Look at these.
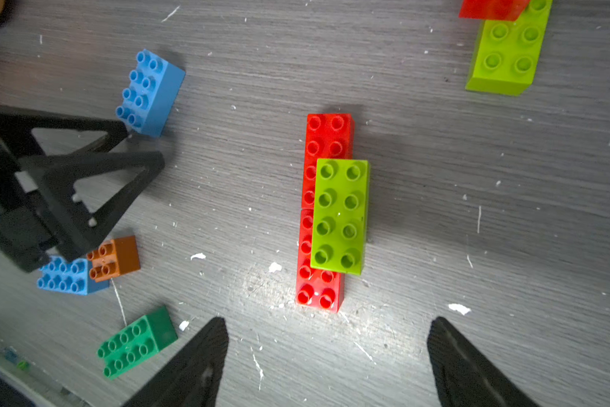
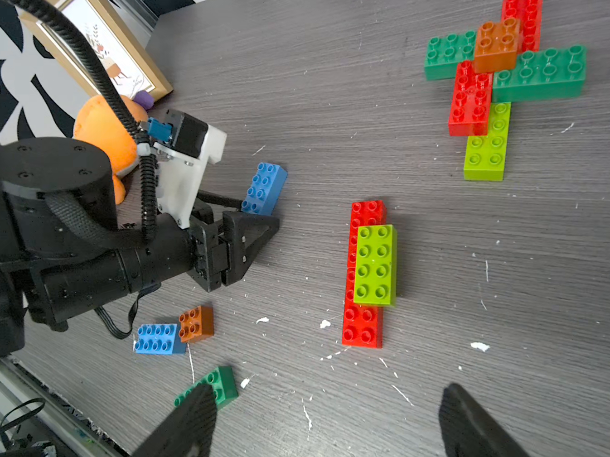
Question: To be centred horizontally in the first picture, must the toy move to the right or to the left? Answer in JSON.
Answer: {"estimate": "right"}

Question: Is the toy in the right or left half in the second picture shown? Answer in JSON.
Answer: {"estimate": "left"}

